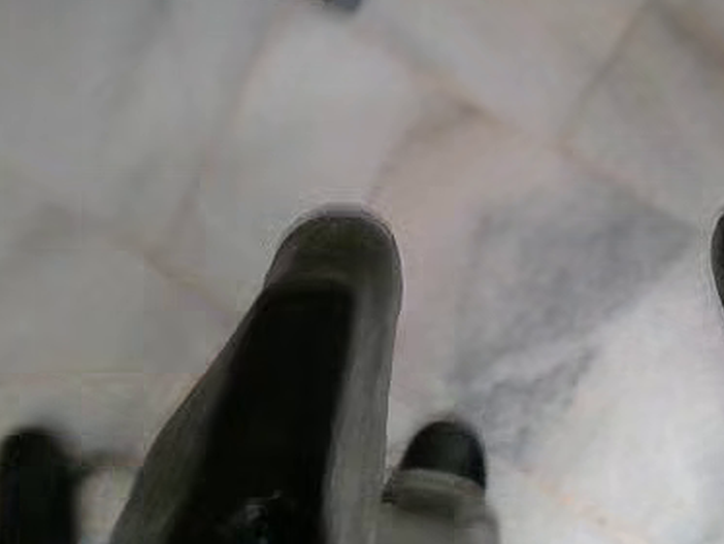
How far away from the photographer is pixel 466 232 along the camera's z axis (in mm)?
659

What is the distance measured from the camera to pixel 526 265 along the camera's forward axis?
650 millimetres

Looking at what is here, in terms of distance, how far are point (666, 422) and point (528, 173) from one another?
0.235m

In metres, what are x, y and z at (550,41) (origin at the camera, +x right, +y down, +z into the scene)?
(0.164, -0.201, 0.658)

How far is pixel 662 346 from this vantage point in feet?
2.065

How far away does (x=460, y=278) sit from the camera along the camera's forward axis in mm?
658

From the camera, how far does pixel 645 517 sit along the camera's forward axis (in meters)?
0.624

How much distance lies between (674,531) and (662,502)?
24mm

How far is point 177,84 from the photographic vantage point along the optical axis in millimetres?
697

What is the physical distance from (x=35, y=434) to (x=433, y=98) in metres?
0.434

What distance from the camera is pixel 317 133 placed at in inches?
26.73

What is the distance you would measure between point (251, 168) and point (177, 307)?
0.436 feet

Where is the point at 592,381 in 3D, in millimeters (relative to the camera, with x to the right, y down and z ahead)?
(191, 91, 637)

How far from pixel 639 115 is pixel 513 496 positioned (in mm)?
336

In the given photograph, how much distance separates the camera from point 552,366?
643 mm

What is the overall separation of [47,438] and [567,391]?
0.430 metres

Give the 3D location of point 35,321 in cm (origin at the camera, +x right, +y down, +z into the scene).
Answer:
(-27.2, 4.0, 69.7)

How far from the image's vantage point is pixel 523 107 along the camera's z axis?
65.8 cm
